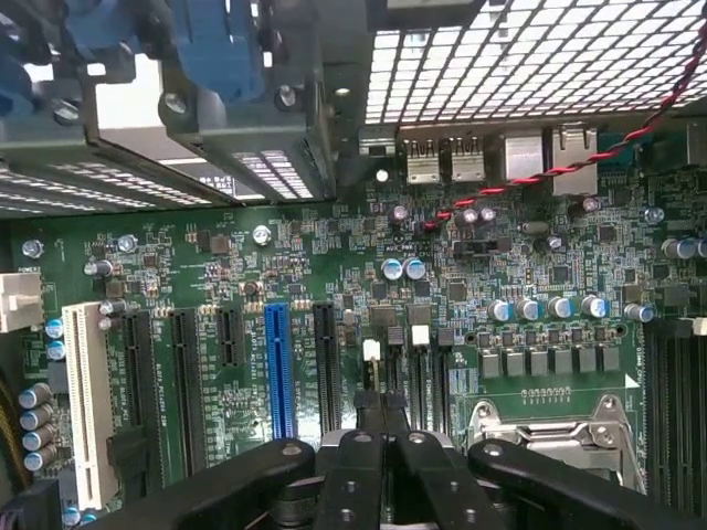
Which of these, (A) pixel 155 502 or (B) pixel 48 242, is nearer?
(A) pixel 155 502

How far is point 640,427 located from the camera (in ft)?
0.635

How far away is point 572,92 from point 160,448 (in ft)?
0.695

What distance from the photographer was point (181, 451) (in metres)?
0.193

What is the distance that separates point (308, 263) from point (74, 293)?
0.104m

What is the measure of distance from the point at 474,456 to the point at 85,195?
14.0 cm

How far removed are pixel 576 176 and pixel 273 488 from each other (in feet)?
0.477

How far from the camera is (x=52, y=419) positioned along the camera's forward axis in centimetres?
19.3

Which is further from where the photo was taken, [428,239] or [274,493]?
[428,239]

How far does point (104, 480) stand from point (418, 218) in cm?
17.4

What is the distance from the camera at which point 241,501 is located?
85 millimetres

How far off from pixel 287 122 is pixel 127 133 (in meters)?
0.032

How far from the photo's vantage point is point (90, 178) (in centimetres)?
11.1

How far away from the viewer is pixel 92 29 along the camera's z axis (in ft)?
0.222

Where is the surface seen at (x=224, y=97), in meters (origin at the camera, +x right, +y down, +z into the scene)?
(-0.023, -0.031, 0.077)

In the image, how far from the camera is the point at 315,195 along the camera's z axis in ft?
0.558

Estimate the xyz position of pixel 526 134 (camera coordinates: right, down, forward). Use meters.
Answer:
(0.064, -0.050, 0.159)

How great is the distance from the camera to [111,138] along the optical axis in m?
0.084

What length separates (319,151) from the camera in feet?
0.329

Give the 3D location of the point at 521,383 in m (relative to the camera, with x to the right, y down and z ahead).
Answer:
(0.075, 0.050, 0.192)

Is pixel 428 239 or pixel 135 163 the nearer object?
pixel 135 163

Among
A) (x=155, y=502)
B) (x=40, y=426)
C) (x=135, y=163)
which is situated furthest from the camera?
(x=40, y=426)

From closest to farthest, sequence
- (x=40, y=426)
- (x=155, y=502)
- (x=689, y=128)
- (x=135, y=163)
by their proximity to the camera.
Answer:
(x=155, y=502) < (x=135, y=163) < (x=689, y=128) < (x=40, y=426)
